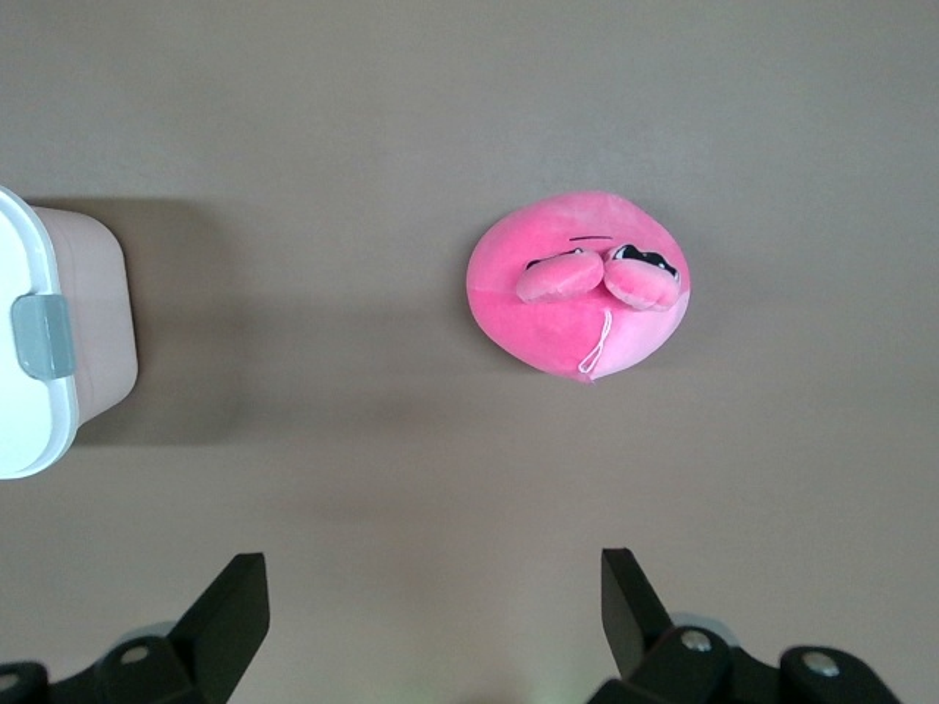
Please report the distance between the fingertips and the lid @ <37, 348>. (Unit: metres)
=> That's about 0.410 m.
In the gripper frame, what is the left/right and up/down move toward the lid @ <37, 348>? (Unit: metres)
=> Go 0.312 m left and 0.034 m up.
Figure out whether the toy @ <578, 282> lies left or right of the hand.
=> Looks like right.
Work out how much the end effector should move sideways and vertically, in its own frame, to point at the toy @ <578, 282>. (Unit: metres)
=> Move 0.083 m right and 0.082 m up.
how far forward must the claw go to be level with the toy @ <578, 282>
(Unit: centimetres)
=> 22.6 cm or so.
